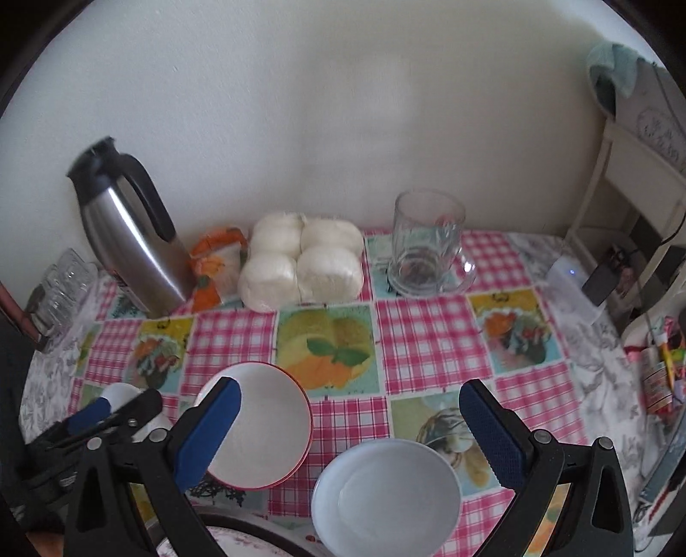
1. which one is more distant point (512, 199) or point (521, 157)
point (512, 199)
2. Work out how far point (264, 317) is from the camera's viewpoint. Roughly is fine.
32 centimetres
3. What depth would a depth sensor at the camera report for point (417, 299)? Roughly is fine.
33 centimetres
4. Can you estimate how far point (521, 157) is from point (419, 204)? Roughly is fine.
25 centimetres
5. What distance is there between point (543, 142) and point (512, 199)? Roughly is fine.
13 centimetres
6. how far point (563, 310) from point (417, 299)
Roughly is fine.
24 centimetres
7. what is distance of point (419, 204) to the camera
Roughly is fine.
30 centimetres
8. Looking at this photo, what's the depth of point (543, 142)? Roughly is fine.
29 centimetres
